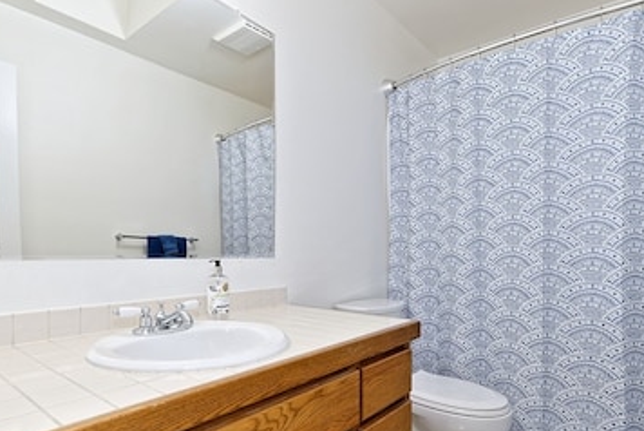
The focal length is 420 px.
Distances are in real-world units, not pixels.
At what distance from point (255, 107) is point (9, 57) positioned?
0.81 metres

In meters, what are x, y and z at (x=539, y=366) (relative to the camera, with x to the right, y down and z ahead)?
(0.85, 0.62, 1.81)

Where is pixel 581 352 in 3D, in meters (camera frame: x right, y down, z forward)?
(0.95, 0.53, 1.73)

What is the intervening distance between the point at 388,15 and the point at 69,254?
217cm

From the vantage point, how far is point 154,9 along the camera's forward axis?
1.25 meters

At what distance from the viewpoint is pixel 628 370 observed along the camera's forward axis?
1.68 meters

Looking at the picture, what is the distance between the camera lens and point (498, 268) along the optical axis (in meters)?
1.94

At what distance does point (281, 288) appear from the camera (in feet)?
5.16

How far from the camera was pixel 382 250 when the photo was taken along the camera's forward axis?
234 cm

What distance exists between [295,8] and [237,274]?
1.13 metres

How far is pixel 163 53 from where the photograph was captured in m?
1.28

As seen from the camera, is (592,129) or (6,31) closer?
(6,31)

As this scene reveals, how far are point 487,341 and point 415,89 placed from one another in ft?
4.12

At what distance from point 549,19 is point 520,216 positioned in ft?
4.69

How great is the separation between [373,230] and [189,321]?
4.53 feet

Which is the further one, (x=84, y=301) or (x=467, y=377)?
(x=467, y=377)

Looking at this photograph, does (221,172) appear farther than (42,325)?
Yes

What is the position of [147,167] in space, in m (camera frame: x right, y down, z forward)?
(-0.54, -0.14, 1.21)

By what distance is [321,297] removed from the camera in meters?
1.82

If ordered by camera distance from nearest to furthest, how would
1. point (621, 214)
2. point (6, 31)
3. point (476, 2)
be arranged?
point (6, 31) < point (621, 214) < point (476, 2)

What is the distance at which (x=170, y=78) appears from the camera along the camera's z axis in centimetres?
130

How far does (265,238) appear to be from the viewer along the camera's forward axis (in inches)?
61.0

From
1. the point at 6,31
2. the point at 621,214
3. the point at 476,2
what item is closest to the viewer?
the point at 6,31
